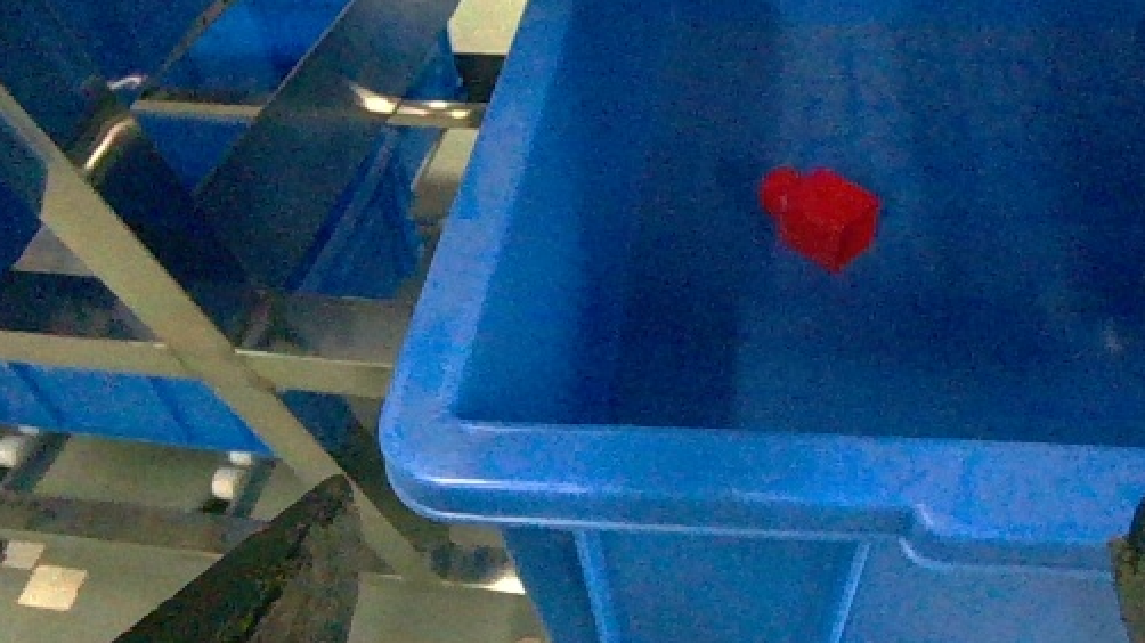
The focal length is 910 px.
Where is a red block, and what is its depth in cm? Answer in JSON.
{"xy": [822, 215], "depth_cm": 45.0}
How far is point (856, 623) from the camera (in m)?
0.25
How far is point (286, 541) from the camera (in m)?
0.08
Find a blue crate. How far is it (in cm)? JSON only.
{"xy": [824, 493], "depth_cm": 18.6}
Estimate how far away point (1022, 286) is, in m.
0.46
